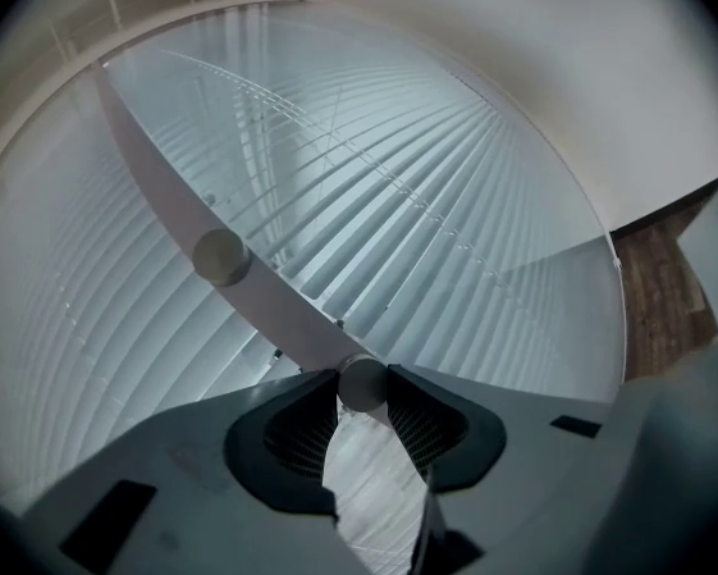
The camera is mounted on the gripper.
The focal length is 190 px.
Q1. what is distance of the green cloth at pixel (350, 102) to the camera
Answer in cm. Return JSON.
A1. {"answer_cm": null}

